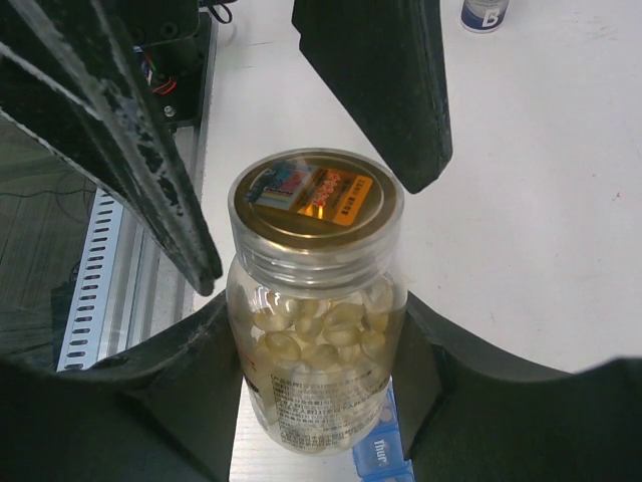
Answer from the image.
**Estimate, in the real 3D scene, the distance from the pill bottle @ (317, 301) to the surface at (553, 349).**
Approximately 30.2 cm

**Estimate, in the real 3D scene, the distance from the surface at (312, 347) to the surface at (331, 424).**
Approximately 2.9 cm

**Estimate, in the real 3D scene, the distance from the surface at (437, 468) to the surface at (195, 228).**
Approximately 7.2 cm

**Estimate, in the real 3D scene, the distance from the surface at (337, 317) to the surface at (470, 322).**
Approximately 27.2 cm

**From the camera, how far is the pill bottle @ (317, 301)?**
Approximately 9.1 cm

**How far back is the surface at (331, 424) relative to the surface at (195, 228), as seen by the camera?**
Approximately 3.9 cm

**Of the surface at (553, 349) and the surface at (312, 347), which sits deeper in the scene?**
The surface at (553, 349)

